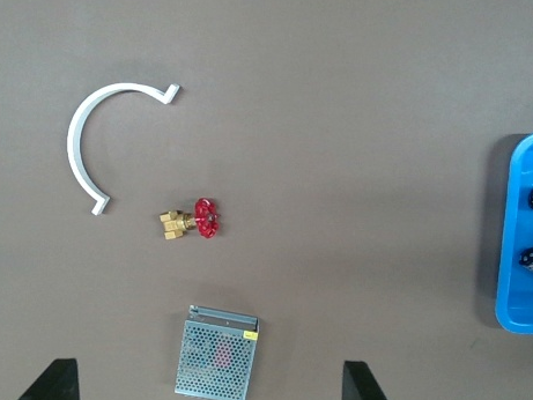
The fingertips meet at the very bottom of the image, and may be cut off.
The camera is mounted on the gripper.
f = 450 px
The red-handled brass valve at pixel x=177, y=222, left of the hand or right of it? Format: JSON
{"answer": "left"}

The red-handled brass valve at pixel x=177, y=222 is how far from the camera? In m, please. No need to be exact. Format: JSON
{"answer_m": 0.59}

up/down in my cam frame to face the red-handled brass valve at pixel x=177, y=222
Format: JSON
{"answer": "up"}

